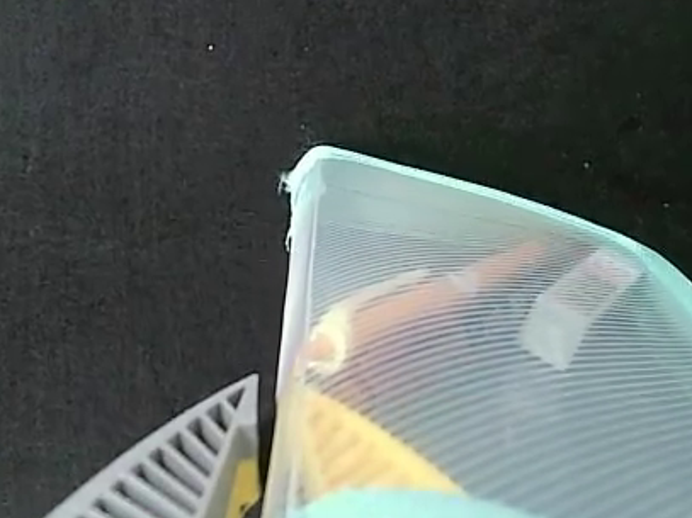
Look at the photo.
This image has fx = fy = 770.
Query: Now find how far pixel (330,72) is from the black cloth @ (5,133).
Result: 109 millimeters
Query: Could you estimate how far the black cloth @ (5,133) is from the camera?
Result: 251 millimeters
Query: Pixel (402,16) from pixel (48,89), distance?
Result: 118 millimeters
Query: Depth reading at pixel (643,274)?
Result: 240 millimeters
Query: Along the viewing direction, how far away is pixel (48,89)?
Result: 251 millimeters
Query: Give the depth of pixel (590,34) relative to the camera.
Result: 257 millimeters
